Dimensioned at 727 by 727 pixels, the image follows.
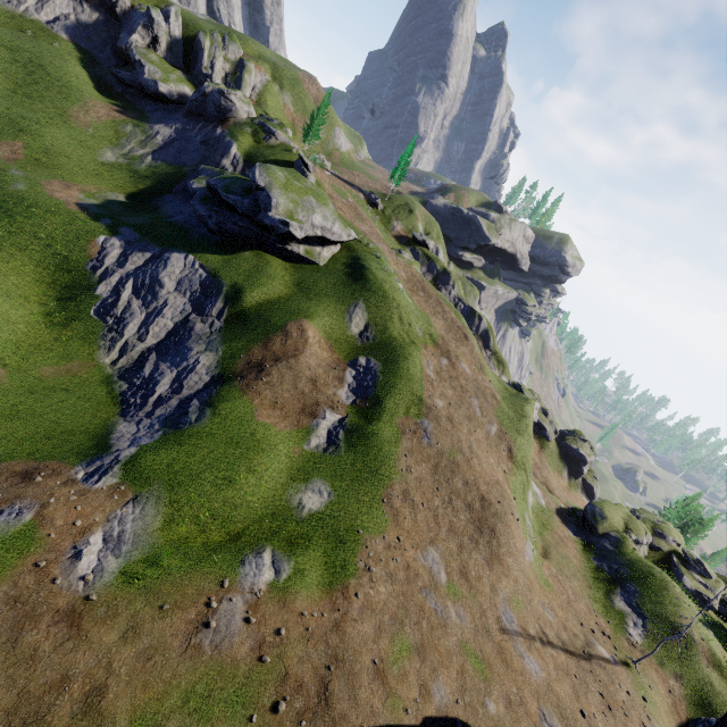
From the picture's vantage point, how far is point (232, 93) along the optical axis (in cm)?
4706

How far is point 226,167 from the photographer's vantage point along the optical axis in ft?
144

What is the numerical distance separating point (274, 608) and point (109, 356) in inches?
918

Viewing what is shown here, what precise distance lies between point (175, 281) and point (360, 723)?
32228 mm

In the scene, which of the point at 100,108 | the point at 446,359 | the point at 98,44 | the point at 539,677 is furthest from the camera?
the point at 98,44

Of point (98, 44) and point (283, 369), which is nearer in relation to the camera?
point (283, 369)

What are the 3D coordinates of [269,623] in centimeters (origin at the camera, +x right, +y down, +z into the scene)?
(-388, 1073, 1503)

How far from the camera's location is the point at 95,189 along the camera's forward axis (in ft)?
125

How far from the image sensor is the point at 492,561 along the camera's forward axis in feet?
75.9

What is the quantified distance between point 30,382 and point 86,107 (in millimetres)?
39858

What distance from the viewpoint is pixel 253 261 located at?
1383 inches

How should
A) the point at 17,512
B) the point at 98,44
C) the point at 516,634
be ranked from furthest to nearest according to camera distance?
1. the point at 98,44
2. the point at 516,634
3. the point at 17,512

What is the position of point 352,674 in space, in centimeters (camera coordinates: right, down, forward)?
(-43, 1240, 1451)

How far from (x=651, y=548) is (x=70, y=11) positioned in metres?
97.2

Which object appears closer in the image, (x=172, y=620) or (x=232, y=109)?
(x=172, y=620)

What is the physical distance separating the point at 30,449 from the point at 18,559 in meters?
8.05

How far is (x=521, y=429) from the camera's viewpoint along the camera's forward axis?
114 ft

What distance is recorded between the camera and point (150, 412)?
24172 mm

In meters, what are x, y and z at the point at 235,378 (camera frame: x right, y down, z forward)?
(-9.50, 1.14, 27.03)

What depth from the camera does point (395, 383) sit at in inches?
1207

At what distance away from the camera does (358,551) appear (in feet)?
63.8

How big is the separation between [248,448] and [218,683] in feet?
36.8
